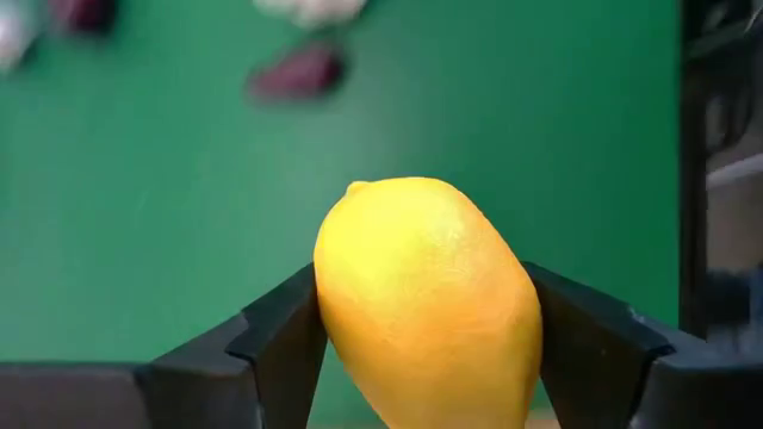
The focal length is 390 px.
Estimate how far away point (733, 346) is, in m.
0.214
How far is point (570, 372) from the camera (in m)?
0.077
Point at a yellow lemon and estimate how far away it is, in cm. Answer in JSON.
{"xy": [427, 298], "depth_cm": 7.5}
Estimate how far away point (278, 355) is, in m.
0.069
